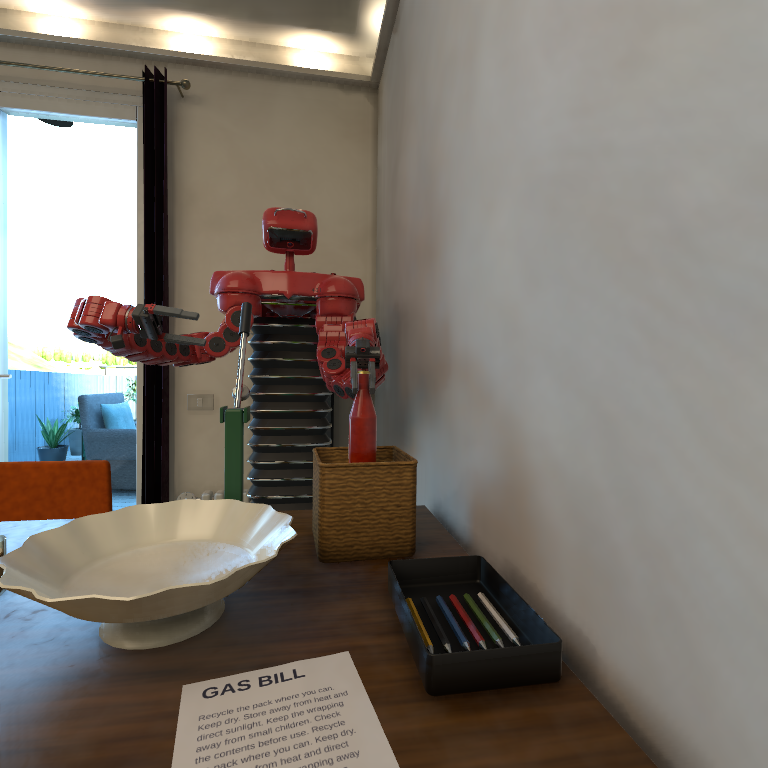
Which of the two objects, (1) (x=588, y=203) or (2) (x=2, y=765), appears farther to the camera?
(1) (x=588, y=203)

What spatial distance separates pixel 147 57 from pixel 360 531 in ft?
8.155

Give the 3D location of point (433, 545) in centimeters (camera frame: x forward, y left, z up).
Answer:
(95.0, -10.7, -34.9)

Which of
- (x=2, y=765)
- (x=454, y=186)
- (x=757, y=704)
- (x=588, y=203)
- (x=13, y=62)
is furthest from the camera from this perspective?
(x=13, y=62)

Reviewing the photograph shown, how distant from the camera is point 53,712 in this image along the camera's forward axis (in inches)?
18.58

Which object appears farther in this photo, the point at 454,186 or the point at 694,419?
the point at 454,186

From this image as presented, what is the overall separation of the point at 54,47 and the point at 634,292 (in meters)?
2.811

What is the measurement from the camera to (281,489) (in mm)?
1709

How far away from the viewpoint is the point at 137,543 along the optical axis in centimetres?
75.7

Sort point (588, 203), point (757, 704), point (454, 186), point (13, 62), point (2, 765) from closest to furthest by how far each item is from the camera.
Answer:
point (757, 704), point (2, 765), point (588, 203), point (454, 186), point (13, 62)

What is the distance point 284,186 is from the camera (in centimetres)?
224.9

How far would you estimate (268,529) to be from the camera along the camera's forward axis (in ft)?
2.492

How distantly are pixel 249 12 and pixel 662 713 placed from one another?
2.738 meters

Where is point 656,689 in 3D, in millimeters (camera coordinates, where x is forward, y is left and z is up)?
(446, -276, -310)

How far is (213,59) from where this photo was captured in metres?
2.132

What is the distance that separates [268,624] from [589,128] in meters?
0.807

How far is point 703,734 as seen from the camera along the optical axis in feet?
1.289

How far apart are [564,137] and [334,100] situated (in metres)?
2.074

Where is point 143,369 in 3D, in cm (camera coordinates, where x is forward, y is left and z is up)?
(208.3, 113.9, 6.9)

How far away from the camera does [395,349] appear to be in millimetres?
1800

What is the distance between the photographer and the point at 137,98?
6.968 feet

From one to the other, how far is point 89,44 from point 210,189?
0.800 meters

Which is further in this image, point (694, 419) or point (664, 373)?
point (664, 373)
